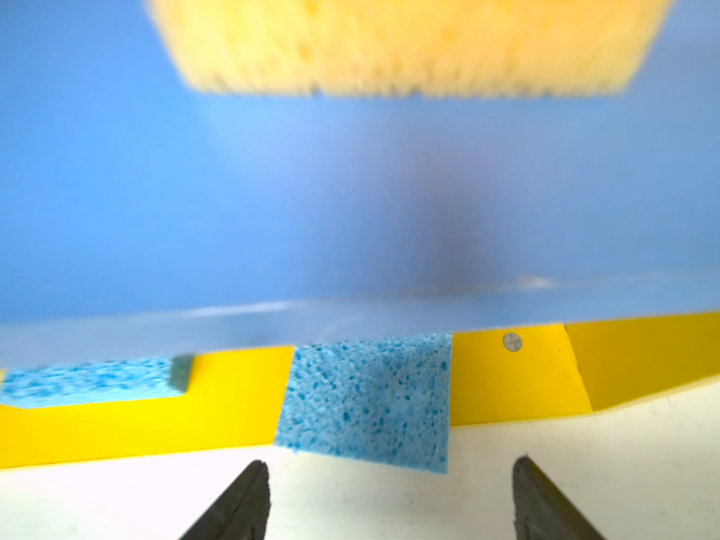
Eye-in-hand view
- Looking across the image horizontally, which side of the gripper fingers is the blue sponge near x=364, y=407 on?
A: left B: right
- A
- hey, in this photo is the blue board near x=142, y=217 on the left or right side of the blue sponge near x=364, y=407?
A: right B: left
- B
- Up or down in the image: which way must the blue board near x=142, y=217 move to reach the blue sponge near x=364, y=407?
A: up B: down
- B
